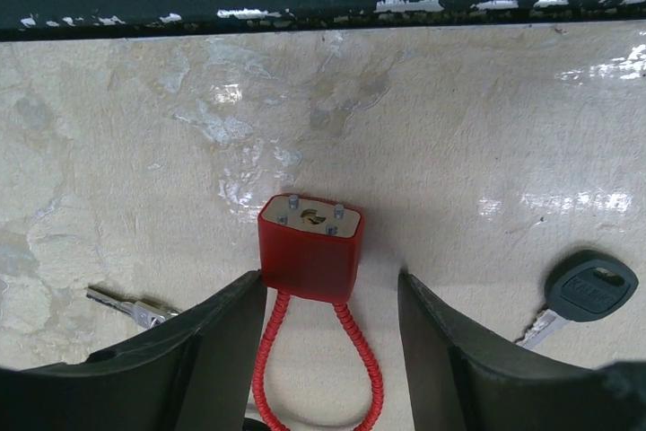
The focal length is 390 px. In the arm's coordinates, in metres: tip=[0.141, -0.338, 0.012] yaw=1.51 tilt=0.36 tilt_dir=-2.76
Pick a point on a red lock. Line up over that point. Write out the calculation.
Red lock: at (310, 228)
Going straight down, the gripper lands at: (331, 282)
Error right in the image ≈ -0.005 m
Error up in the image ≈ 0.029 m
Image right, in the arm's axes = (cos(yaw), sin(yaw)) = (cos(1.51), sin(1.51)) = (0.061, 0.998)
Image up, in the arm's axes = (-sin(yaw), cos(yaw)) = (-0.998, 0.061)
Move = error right × image right + error up × image up = -0.005 × (0.061, 0.998) + 0.029 × (-0.998, 0.061) = (-0.029, -0.003) m
New position = tip + move = (0.141, -0.338) + (-0.029, -0.003) = (0.112, -0.341) m
Distance to move = √((-0.029)² + (-0.003)²) = 0.029 m
Lined up before moving (within 0.02 m)? 0.029 ≥ 0.02, so no
